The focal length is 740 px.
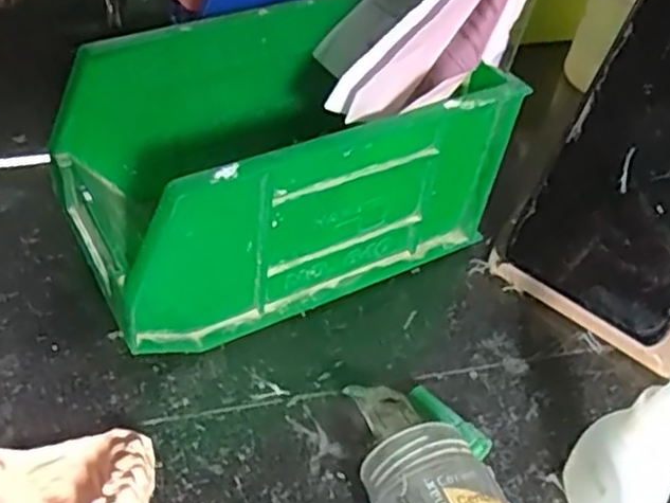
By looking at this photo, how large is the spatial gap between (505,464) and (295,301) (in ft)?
0.334

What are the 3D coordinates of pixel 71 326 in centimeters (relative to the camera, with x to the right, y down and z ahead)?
(-10.8, 3.1, 29.7)

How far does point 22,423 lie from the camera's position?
0.267 m

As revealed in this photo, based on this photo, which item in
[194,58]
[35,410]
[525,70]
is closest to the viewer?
[35,410]

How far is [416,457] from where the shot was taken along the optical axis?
23.3 cm

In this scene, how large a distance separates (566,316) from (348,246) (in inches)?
3.92

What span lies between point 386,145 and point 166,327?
0.109 metres

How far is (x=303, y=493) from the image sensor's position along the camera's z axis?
0.262 metres

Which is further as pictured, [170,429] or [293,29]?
[293,29]

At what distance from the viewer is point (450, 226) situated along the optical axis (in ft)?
1.126

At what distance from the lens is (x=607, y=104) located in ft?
0.992

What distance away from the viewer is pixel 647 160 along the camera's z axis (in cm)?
29.8

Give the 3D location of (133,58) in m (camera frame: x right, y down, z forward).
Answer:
(-0.081, -0.077, 0.287)

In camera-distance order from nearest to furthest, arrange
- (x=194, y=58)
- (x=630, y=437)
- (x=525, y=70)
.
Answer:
1. (x=630, y=437)
2. (x=194, y=58)
3. (x=525, y=70)

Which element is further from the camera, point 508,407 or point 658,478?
point 508,407

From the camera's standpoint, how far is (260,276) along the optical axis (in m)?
0.292

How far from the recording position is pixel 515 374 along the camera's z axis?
0.307 m

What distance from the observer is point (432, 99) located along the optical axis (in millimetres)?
272

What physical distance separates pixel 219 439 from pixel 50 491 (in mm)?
60

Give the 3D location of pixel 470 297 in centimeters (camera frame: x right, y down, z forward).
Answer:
(5.9, 2.0, 33.3)

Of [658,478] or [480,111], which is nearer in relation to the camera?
[658,478]

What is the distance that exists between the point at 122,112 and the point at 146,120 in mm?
13

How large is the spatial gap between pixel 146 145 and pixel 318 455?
15.4cm
